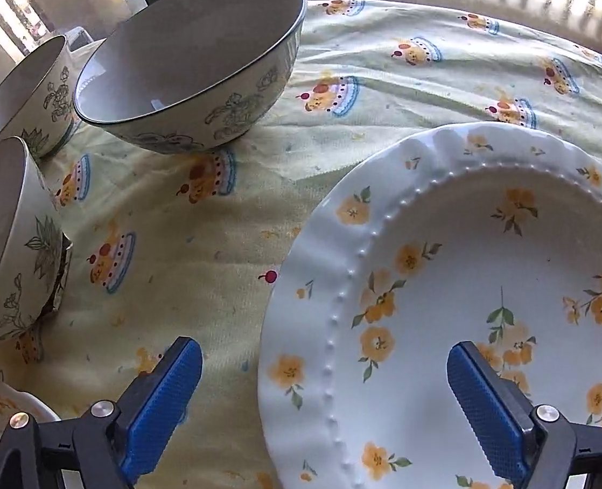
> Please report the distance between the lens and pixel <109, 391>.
Approximately 14.0 cm
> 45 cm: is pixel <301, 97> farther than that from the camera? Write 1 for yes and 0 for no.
0
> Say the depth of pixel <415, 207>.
Approximately 12.2 cm
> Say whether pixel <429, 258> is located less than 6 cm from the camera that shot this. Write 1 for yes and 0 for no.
0
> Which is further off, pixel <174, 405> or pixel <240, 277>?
Pixel <240, 277>
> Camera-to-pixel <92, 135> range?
Approximately 21.3 cm
